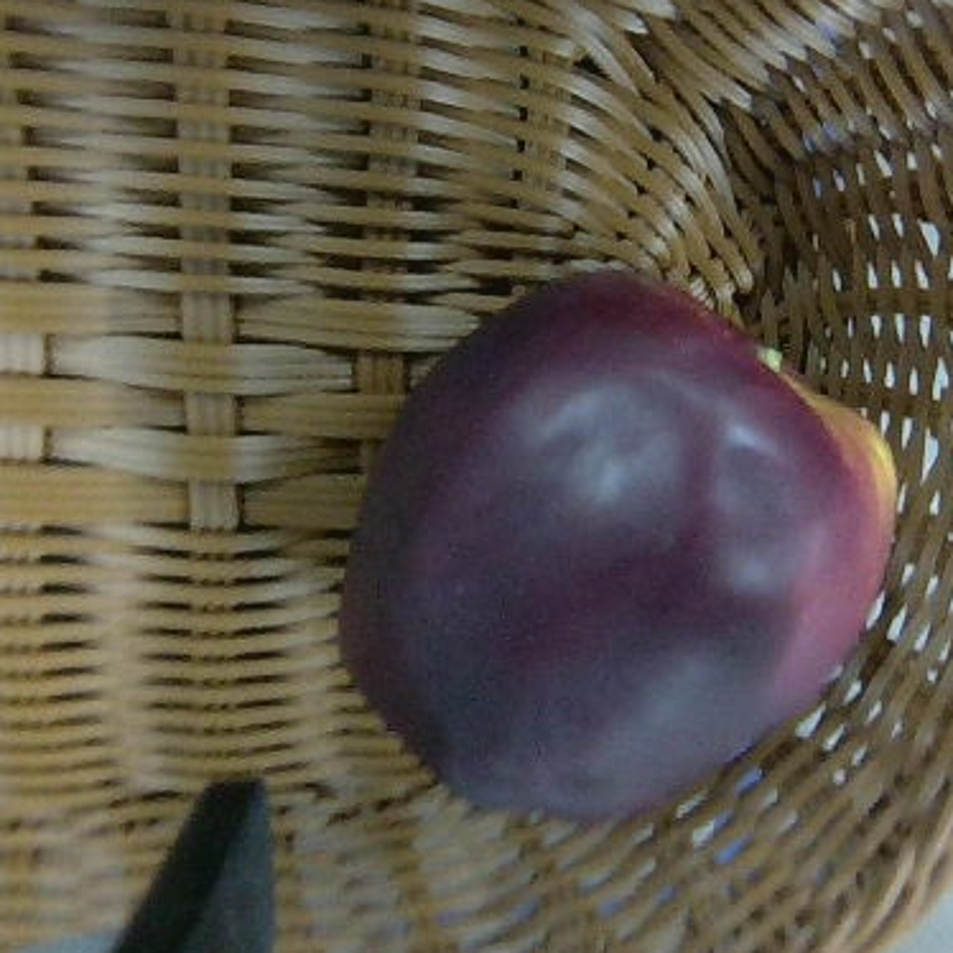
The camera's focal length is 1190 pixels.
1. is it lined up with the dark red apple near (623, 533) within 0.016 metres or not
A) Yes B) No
B) No
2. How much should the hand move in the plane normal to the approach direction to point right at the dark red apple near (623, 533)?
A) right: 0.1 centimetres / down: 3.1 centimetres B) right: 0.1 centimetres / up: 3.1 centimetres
B) right: 0.1 centimetres / up: 3.1 centimetres
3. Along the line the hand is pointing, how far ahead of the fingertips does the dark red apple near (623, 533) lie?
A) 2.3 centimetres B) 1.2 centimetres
A) 2.3 centimetres
